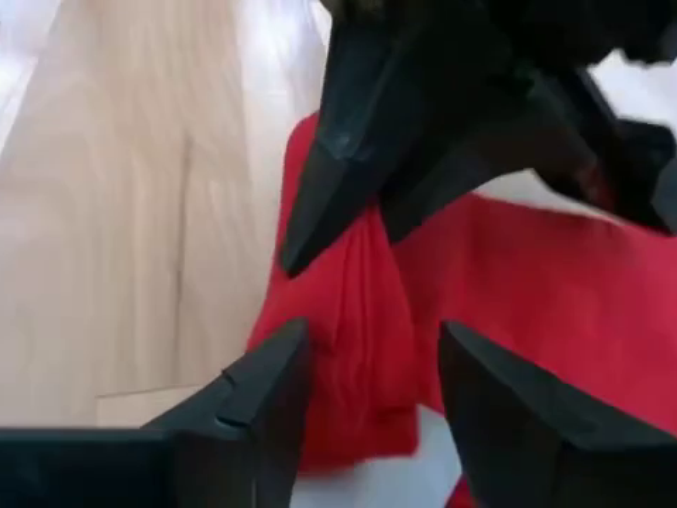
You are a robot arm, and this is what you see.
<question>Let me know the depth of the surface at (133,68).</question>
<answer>226 millimeters</answer>
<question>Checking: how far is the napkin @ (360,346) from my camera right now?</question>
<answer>113 millimeters</answer>
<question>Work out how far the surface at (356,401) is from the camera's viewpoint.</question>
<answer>110 millimeters</answer>
